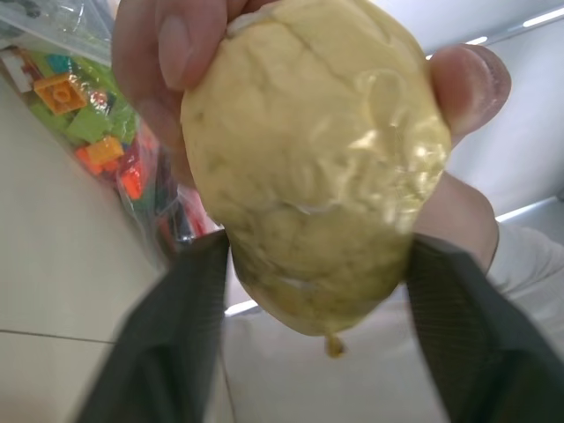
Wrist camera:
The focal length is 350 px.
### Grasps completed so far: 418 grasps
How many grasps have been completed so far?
418 grasps

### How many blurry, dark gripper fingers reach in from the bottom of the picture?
There are two dark gripper fingers.

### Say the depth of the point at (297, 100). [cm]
6.8

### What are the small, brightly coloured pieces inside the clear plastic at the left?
They are plastic toy building bricks.

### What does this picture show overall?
A person's hand holds a shiny, lumpy yellow object in front of a dark two-fingered gripper, with a clear bag of colourful toy bricks off to the left.

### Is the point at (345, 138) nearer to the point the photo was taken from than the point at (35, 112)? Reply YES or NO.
YES

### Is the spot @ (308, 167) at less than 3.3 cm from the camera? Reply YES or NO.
NO

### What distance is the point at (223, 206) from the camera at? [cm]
8.3

